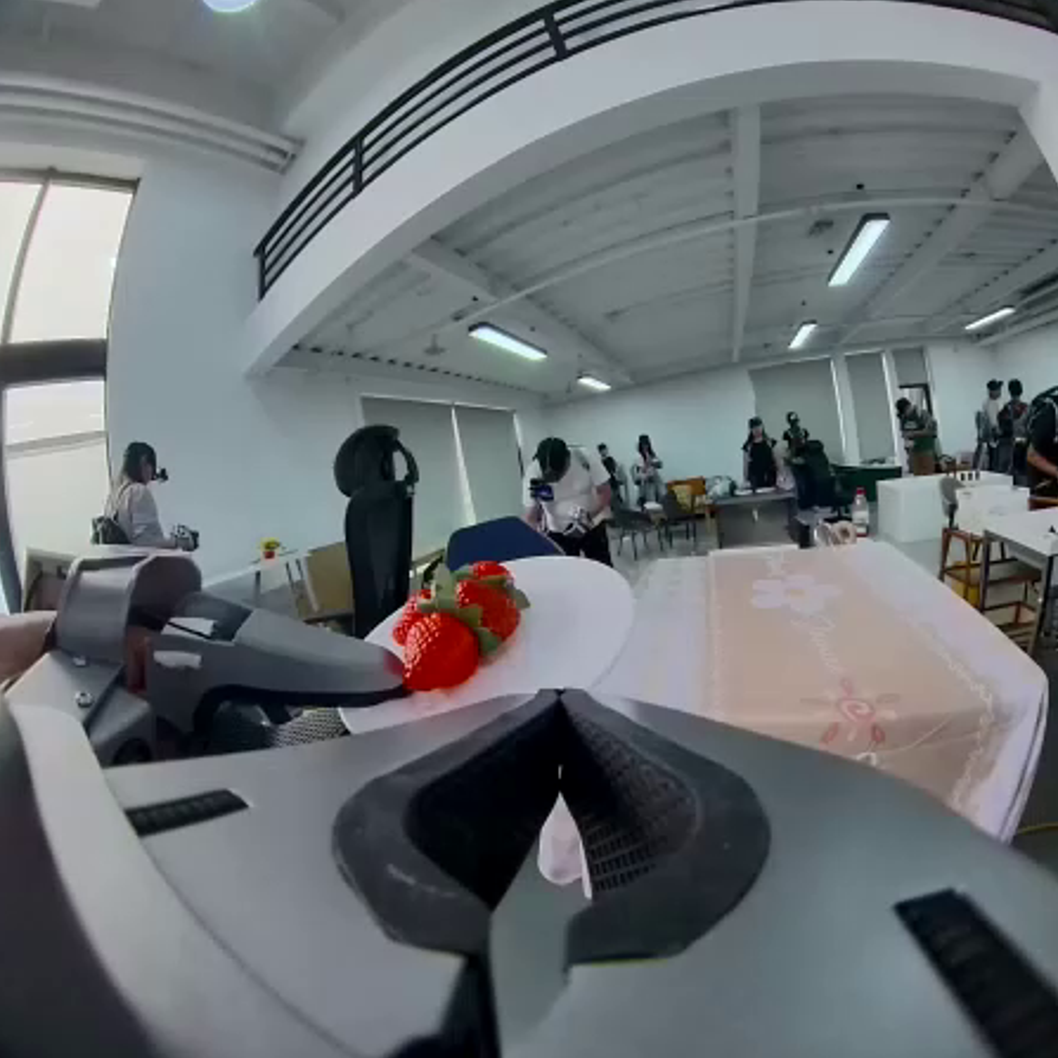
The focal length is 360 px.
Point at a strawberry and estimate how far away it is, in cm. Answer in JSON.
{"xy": [441, 642], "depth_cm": 14.6}
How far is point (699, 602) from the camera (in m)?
0.671
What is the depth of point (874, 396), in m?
4.027
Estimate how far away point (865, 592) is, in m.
0.525
